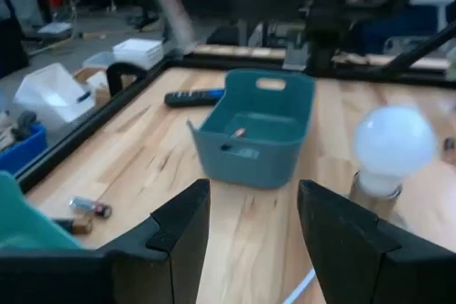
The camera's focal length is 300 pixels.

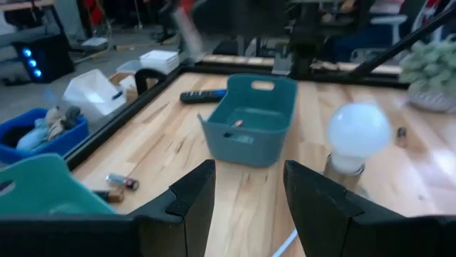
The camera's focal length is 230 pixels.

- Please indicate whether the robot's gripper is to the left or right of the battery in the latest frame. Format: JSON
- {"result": "right"}
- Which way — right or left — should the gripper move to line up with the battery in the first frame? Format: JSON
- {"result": "left"}
